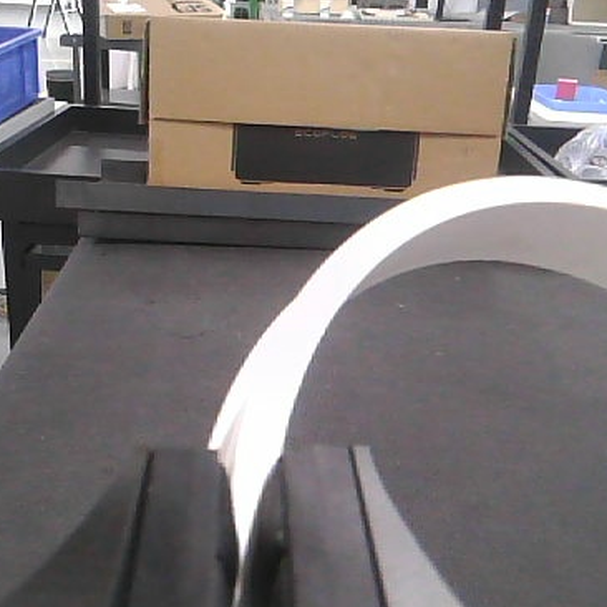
Edge to edge, how wide is the box at 322,108?
a: 43 centimeters
b: 85 centimeters
c: 21 centimeters
-> c
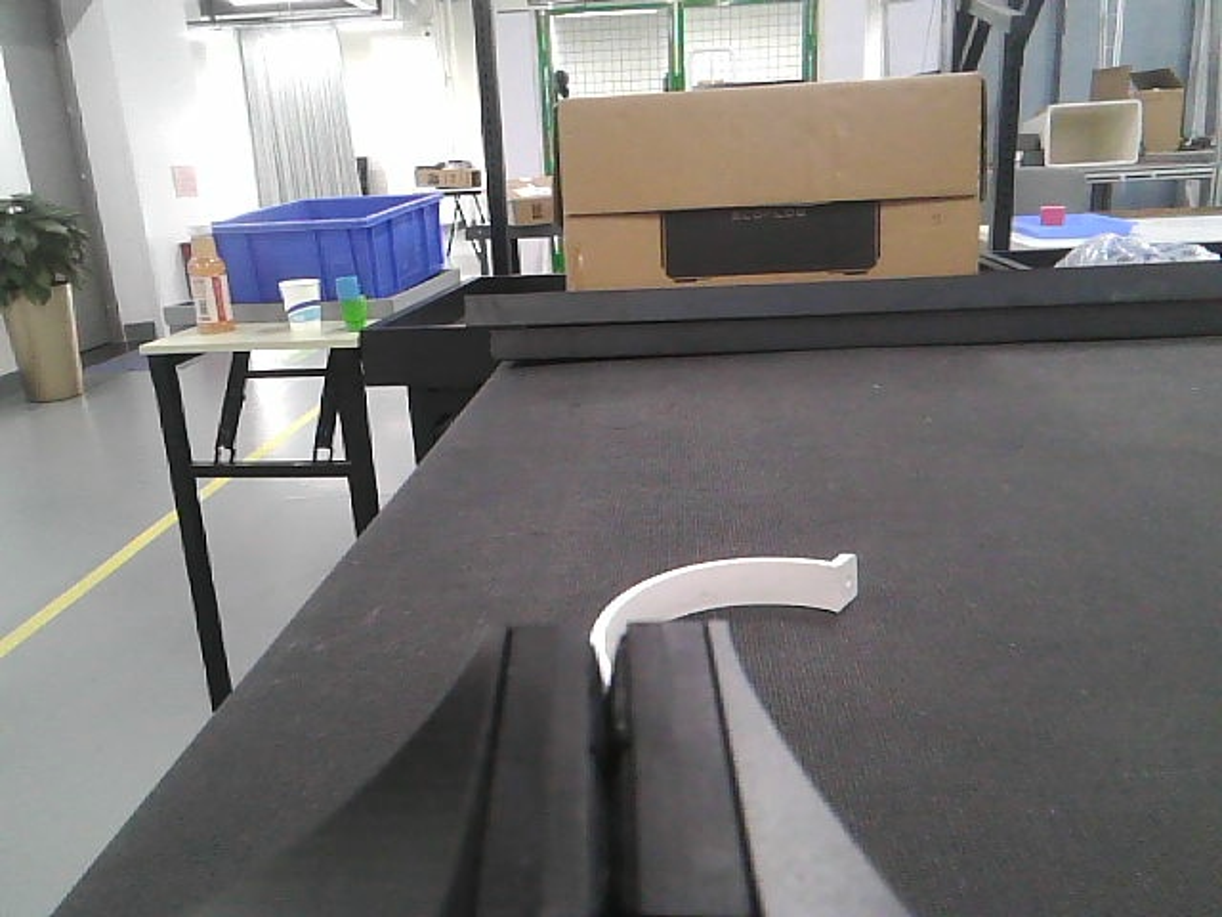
Edge to edge, how wide is the big cardboard box at 791,182?
a: 22 centimeters
b: 35 centimeters
-> a
